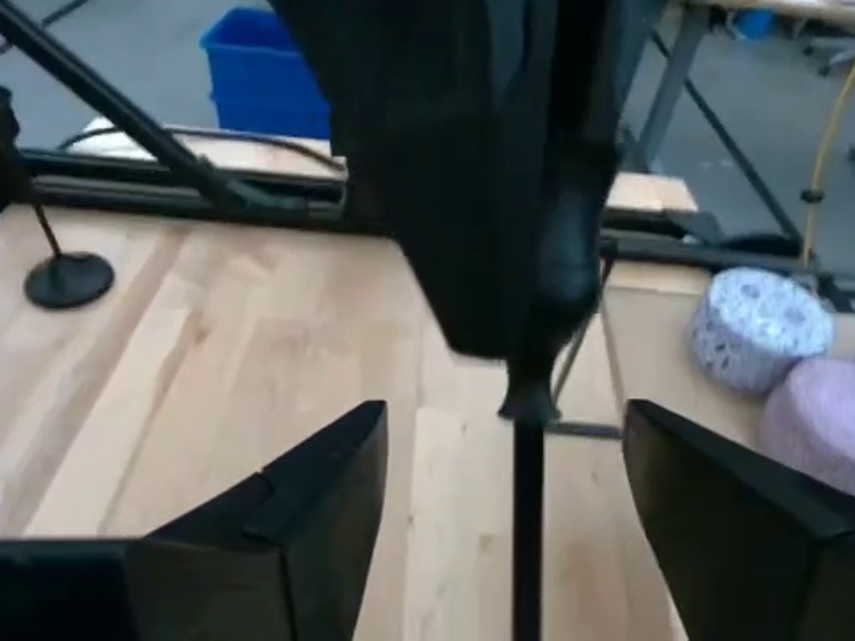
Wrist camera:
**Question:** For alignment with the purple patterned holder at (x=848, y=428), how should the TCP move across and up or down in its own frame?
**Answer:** 0.151 meters right, 0.065 meters down

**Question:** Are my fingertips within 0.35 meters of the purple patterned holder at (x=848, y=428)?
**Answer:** Yes

